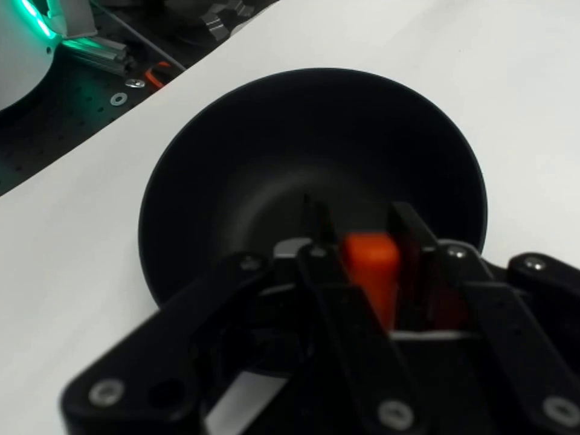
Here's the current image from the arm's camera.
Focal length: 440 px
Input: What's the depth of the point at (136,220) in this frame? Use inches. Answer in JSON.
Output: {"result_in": 12.5}
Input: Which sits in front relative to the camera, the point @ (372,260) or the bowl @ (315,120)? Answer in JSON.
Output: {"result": "point @ (372,260)"}
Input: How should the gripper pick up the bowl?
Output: Pinch the rim with one finger inside and one outside, then lift it slowly and keep it level.
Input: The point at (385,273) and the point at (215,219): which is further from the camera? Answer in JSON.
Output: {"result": "point at (215,219)"}
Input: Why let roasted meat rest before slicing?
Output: Resting helps the meat hold on to its juices when it is cut.
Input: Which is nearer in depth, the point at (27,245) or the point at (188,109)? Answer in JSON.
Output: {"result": "point at (27,245)"}
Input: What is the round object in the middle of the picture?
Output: It is a black bowl.
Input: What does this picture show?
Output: A black robot gripper with an orange block between its fingers reaches over a black bowl on a white surface, with a dark perforated board and a green light in the top left corner.
